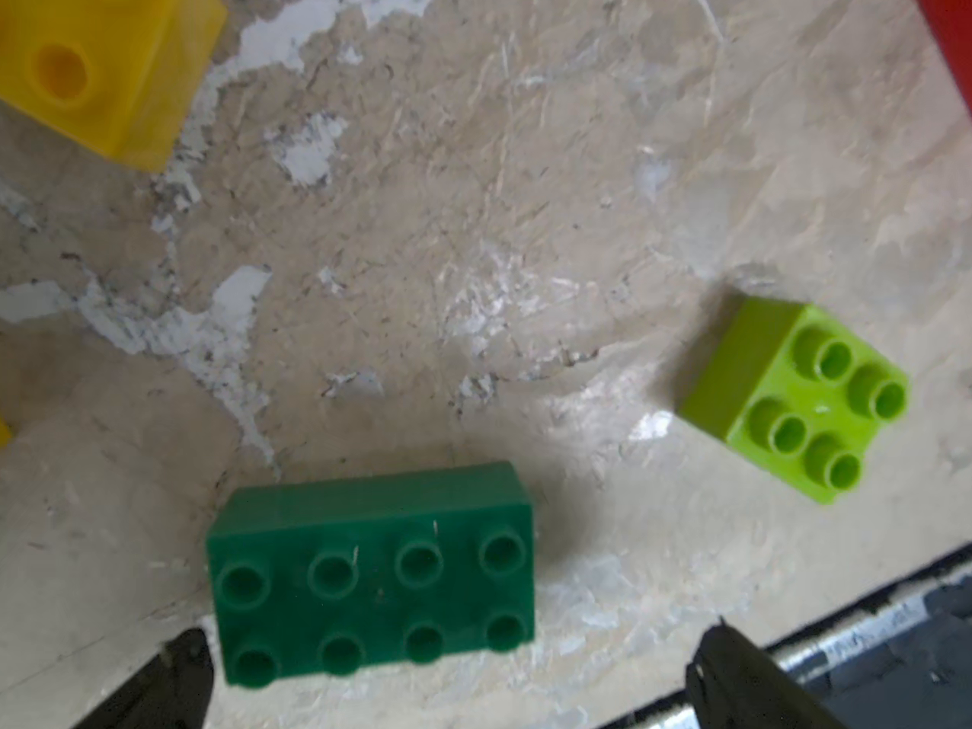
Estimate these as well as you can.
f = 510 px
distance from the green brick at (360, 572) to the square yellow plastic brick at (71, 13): 3.9 inches
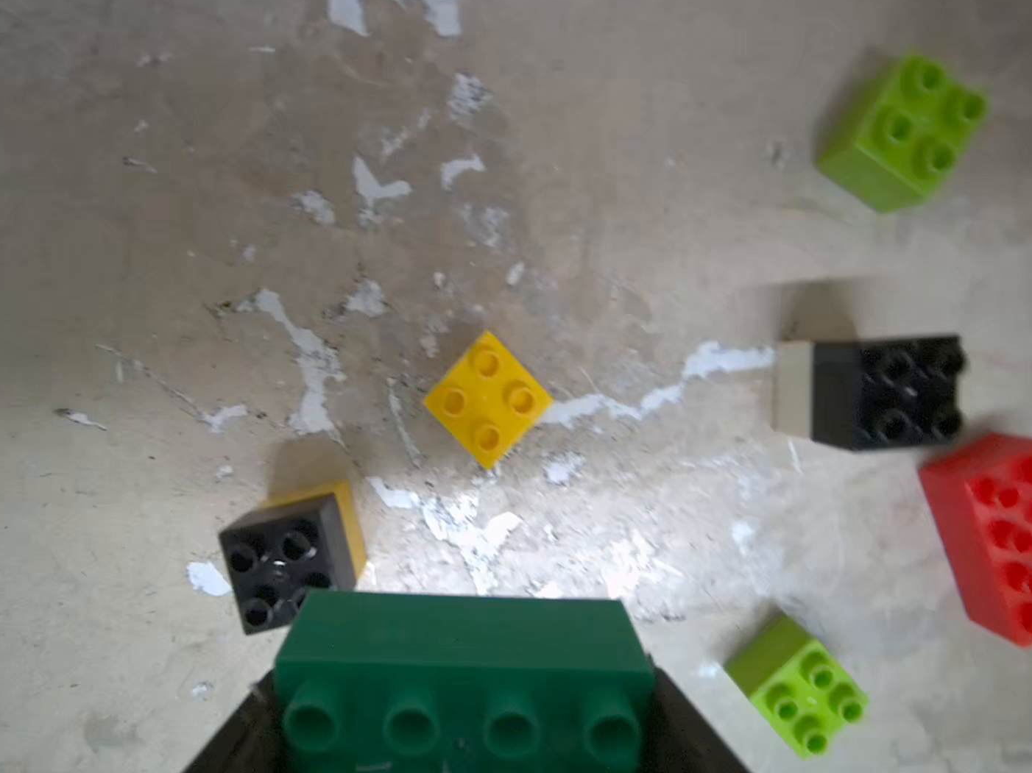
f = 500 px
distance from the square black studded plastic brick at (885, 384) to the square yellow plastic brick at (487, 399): 4.6 inches
